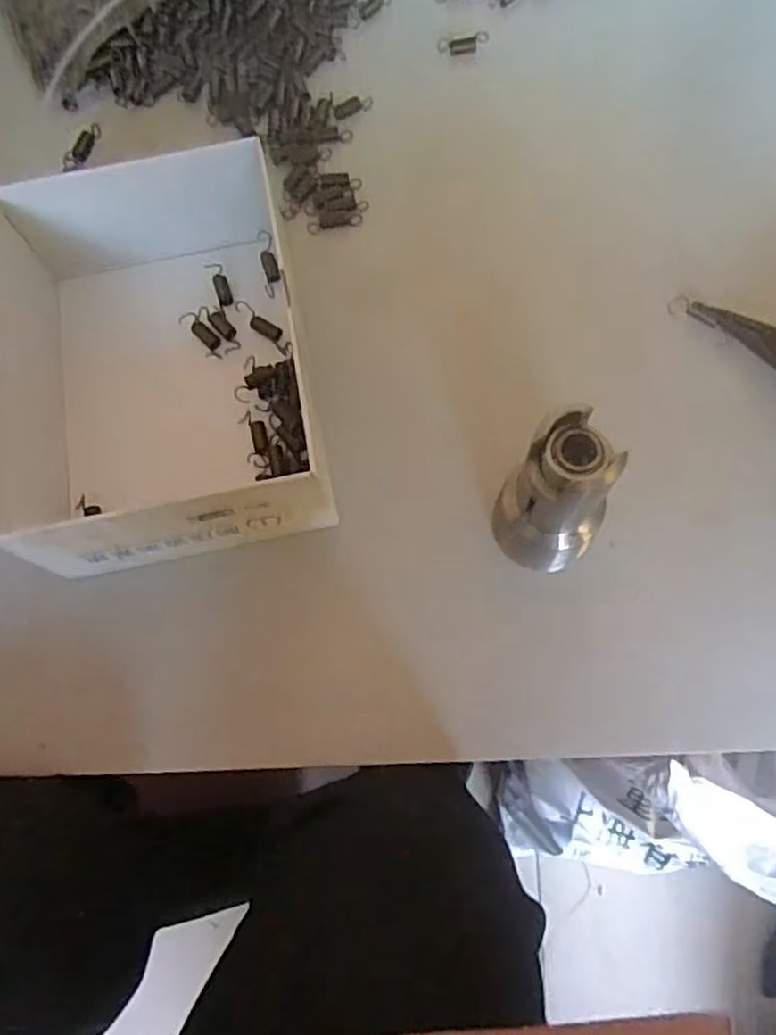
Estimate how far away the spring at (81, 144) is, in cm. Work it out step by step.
Edges: (98, 123), (64, 172)
True span ≈ 3.4 cm
Span in pixels = √((98 − 64)² + (172 − 123)²) = 60 px
Focal length ≈ 690 px
Distance from the camera = focal length × true span / span in pixels = 690 × 3.4 / 60 = 39.1 cm
